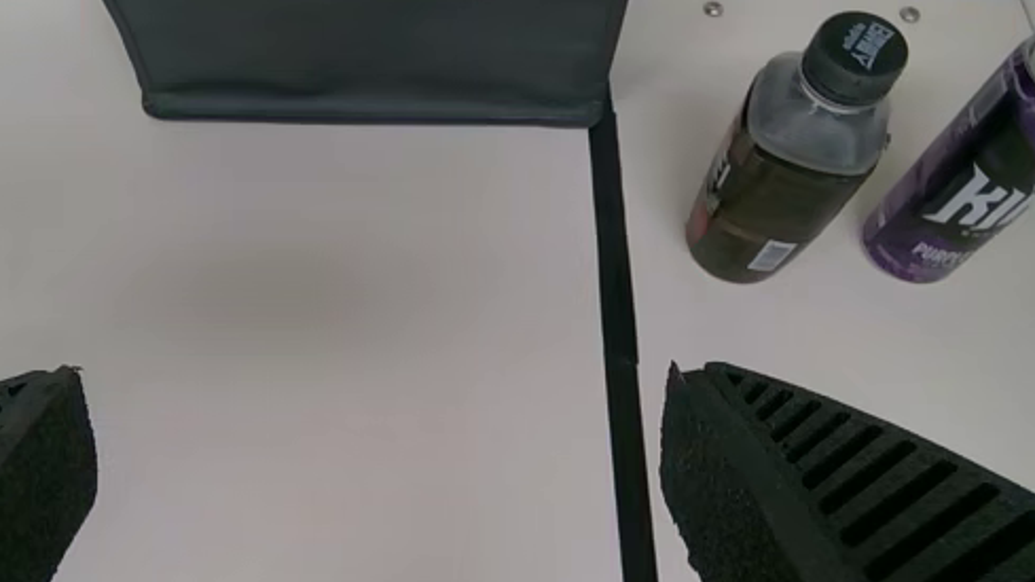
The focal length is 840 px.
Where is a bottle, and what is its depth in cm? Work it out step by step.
Position in the image: (805, 140)
Endpoints: (738, 117), (863, 179)
Size in pixels = √((863 - 738)² + (179 - 117)²) = 140 px
Real size ≈ 6.5 cm
Distance from the camera = focal length · real size / size in pixels = 840 · 6.5 / 140 = 39.0 cm
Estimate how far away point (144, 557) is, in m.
0.424
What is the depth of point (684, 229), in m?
0.510
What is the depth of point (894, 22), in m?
0.586
